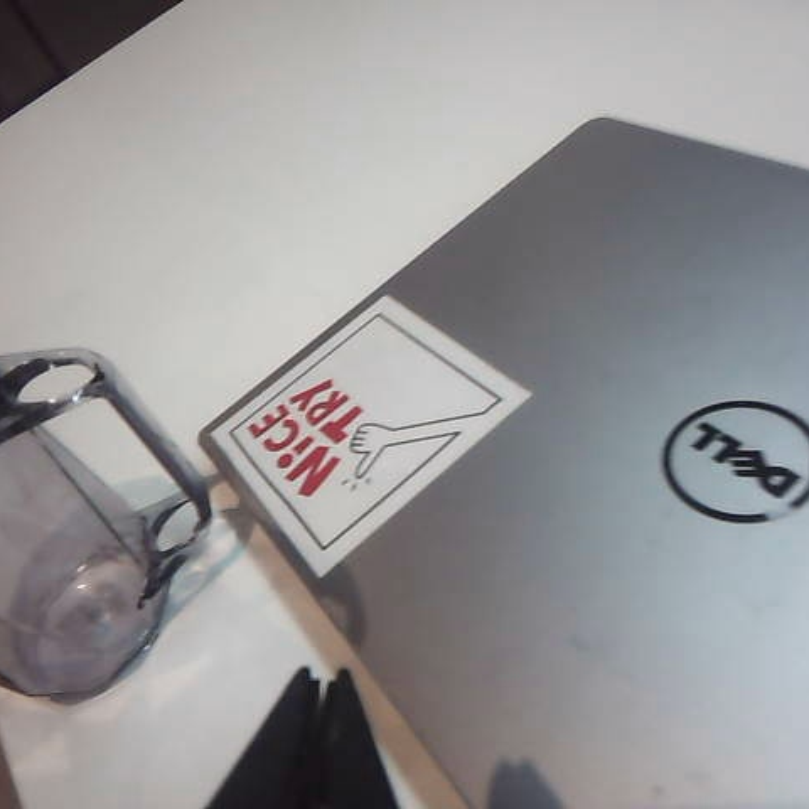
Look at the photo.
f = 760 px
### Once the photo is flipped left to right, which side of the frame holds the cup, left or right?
Right.

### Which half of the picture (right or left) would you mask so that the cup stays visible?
Right.

